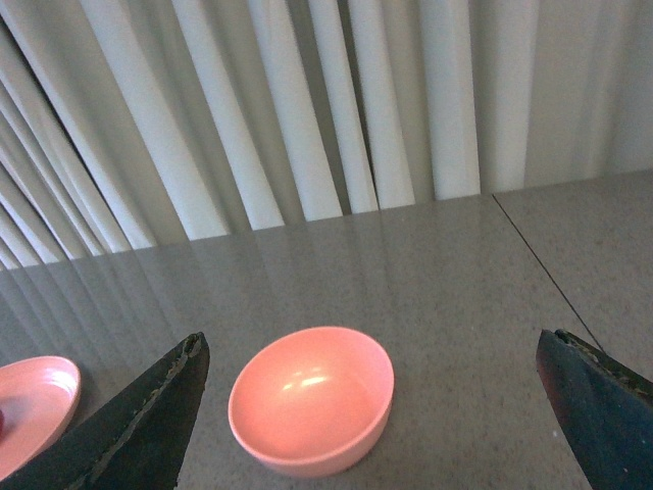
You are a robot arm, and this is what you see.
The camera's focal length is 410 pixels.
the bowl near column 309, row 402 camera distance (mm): 377
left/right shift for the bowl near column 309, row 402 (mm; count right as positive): -25
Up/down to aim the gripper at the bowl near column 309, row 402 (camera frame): down
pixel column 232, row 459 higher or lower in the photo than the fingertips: lower
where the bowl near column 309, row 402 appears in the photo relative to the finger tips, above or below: below
